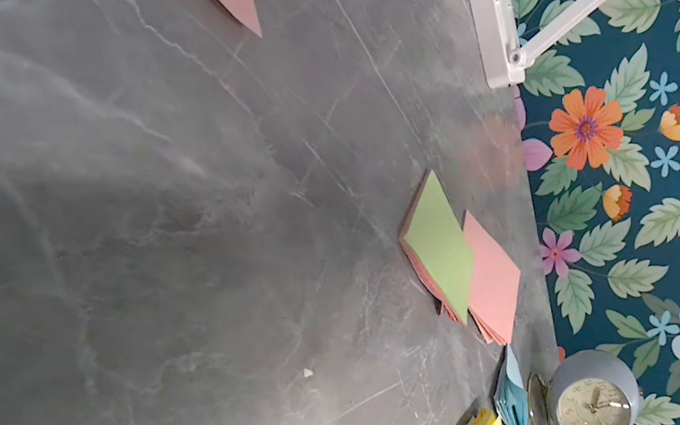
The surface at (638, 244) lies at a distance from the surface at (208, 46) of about five hundred fifty-eight millimetres.
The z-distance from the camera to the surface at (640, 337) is six hundred twenty-four millimetres.
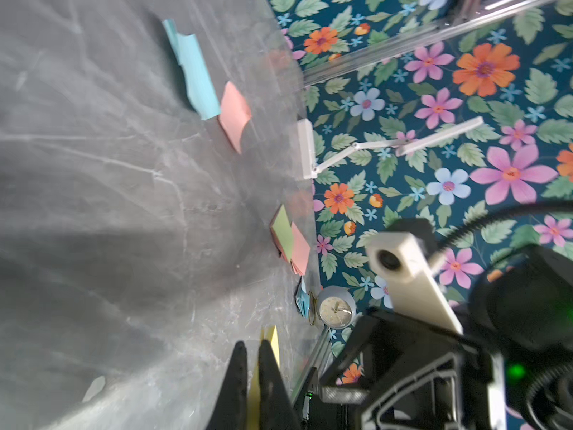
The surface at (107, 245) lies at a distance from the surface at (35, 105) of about eighty-one millimetres.
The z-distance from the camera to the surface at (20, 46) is one hundred nine millimetres.
